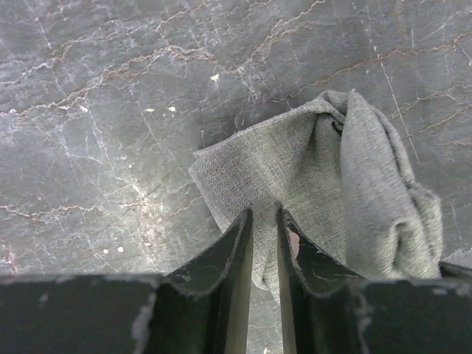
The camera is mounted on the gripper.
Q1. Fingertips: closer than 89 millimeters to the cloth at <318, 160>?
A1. Yes.

